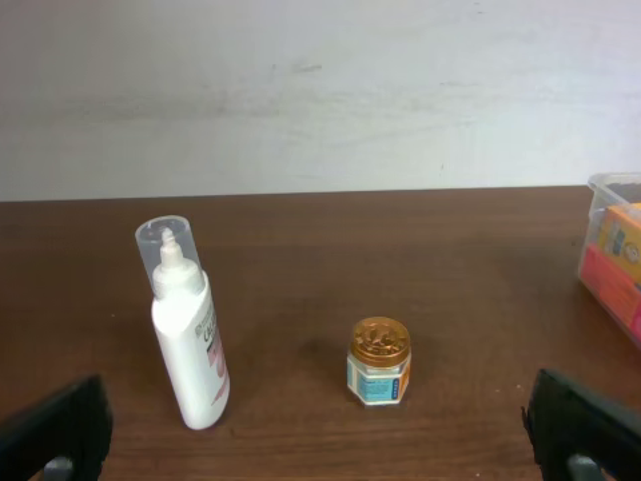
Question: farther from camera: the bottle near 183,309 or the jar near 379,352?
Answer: the jar

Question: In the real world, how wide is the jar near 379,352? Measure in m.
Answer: approx. 0.041 m

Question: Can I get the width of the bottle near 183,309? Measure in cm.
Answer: approx. 3.3 cm

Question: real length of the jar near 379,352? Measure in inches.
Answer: approx. 2.3 in

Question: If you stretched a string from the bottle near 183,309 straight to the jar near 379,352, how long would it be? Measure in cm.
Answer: approx. 12.5 cm

